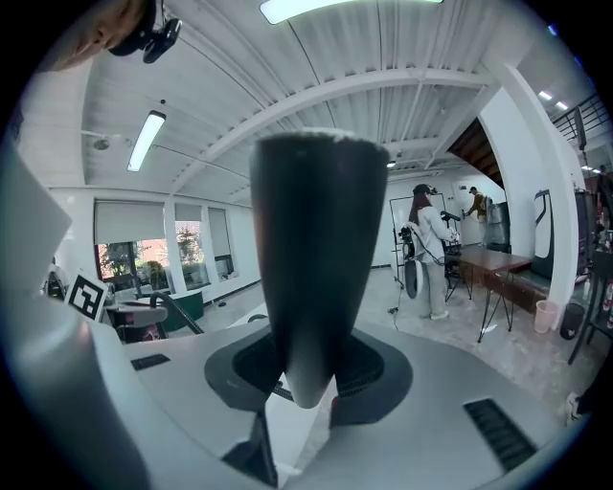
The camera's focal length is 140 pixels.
From this vantage point, how far off is the spot at pixel <286, 115>, in centimetres?
Answer:
From the lens, the spot at pixel <286, 115> is about 134 cm away.
Less than 300 cm from the camera: is that where the spot at pixel <247, 272> is? Return a boolean.
Answer:
false
In the actual world, the spot at pixel <215, 195> is how far from the spot at pixel <235, 178>, in centimetres?
Answer:
The spot at pixel <215, 195> and the spot at pixel <235, 178> are 100 cm apart.
How much greater is the camera distance to the spot at pixel <179, 256> than to the spot at pixel <425, 251>, in centimetres?
Answer:
Along the optical axis, the spot at pixel <179, 256> is offset behind the spot at pixel <425, 251> by 128 cm.
What's the extra depth of the spot at pixel <215, 195> beyond the spot at pixel <339, 256>, in centimetres?
Answer:
The spot at pixel <215, 195> is more remote from the camera than the spot at pixel <339, 256> by 339 cm.
distance from camera to the spot at pixel <235, 178>, in centimetres?
Answer:
The distance between the camera and the spot at pixel <235, 178> comes out to 294 cm.
